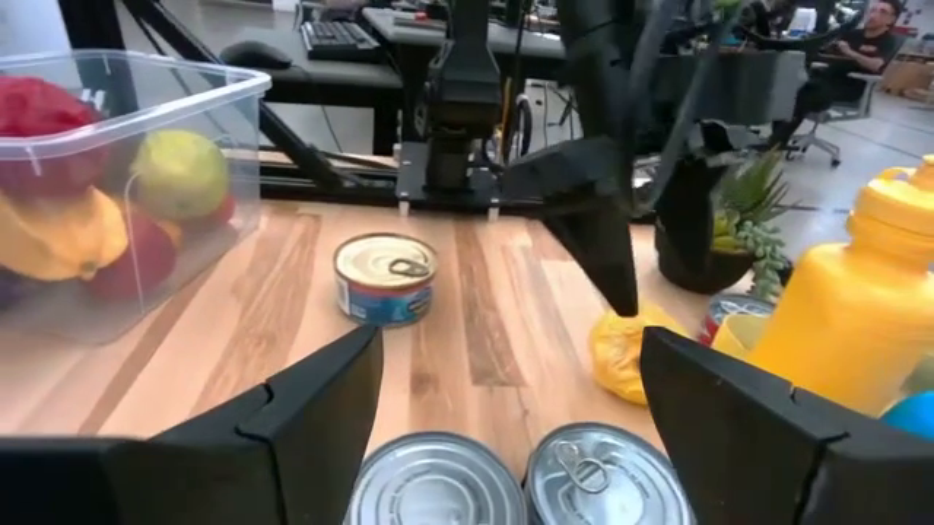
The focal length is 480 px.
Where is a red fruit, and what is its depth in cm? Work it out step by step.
Position in the image: (134, 274)
Opposite edges: (115, 299), (160, 228)
Size in the image = sqrt((160 - 115)^2 + (299 - 228)^2) = 84 px
Physical size: about 5.9 cm
Depth = focal length * physical size / size in the image = 480 * 5.9 / 84 = 33.7 cm
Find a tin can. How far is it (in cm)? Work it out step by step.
Position in the image: (384, 261)
Opposite edges: (336, 280), (432, 280)
Size in the image = 432 - 336 = 96 px
Physical size: about 7.5 cm
Depth = focal length * physical size / size in the image = 480 * 7.5 / 96 = 37.5 cm
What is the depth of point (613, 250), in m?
0.248
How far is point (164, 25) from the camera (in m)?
0.454
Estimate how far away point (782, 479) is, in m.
0.065
